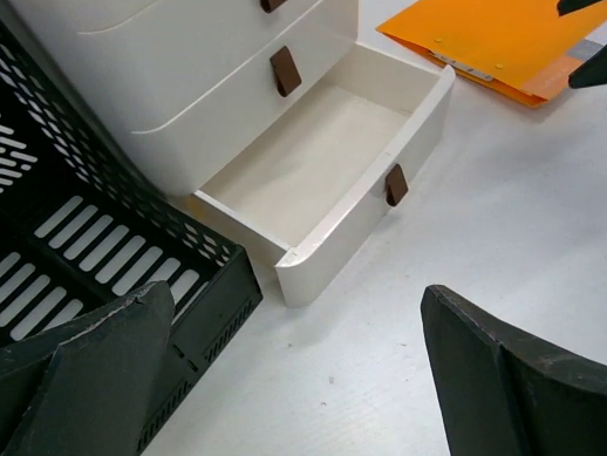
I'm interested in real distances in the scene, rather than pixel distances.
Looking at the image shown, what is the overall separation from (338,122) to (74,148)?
271 mm

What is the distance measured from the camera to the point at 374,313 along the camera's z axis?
39.4cm

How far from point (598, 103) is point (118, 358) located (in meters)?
0.57

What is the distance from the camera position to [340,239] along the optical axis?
380 millimetres

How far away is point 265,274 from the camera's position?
424 millimetres

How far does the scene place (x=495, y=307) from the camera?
0.39 m

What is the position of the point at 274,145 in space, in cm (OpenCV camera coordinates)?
(-3.1, -9.0, 51.0)

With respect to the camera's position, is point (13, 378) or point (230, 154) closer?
point (13, 378)

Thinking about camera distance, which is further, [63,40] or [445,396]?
[63,40]

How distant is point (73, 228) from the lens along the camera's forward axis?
1.541ft

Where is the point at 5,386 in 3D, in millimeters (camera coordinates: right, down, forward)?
(-47, 25, 72)

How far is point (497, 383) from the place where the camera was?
3.44 inches

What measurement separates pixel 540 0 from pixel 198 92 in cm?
50.8

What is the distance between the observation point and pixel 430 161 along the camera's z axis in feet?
1.58

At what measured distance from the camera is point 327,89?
0.55m

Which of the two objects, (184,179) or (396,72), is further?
(396,72)

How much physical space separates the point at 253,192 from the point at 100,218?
16.0 cm
